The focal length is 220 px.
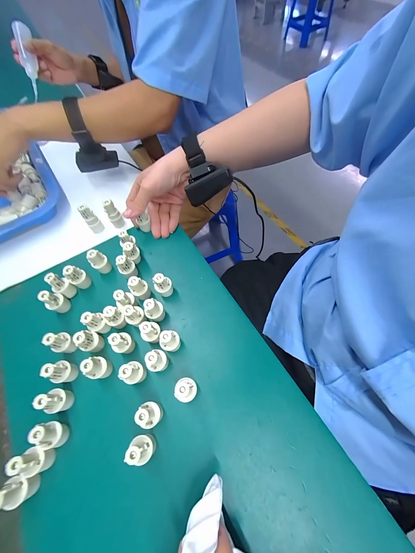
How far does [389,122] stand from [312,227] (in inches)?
38.26

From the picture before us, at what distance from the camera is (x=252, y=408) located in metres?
0.248

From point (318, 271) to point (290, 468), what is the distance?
0.265 meters

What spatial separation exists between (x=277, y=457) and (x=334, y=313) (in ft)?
0.607

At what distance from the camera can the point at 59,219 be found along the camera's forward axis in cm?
41.0

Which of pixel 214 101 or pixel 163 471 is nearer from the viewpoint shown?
pixel 163 471

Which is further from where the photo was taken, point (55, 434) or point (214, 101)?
point (214, 101)

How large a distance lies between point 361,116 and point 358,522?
0.385 metres

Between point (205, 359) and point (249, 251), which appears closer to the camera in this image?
point (205, 359)

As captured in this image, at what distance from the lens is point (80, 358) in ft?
0.934

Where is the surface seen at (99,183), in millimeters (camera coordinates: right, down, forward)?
(-216, -187, 437)

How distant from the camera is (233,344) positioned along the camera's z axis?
0.288 meters

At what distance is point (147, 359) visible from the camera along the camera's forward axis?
0.784ft

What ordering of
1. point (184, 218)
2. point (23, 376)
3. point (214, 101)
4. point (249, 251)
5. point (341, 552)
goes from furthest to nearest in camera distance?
point (249, 251) > point (184, 218) > point (214, 101) > point (23, 376) > point (341, 552)

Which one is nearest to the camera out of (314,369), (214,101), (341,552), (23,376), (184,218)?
(341,552)

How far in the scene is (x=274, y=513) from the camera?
0.206 metres

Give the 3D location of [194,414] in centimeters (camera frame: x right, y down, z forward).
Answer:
(-1.4, 15.8, 25.0)

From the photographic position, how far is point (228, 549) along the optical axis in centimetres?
16.9

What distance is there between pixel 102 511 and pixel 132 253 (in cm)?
28.5

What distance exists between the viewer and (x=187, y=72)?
0.357 metres

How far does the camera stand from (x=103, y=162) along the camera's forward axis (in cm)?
39.9

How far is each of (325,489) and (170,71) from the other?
573 millimetres

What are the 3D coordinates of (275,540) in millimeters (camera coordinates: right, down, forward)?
(62, 239, 198)
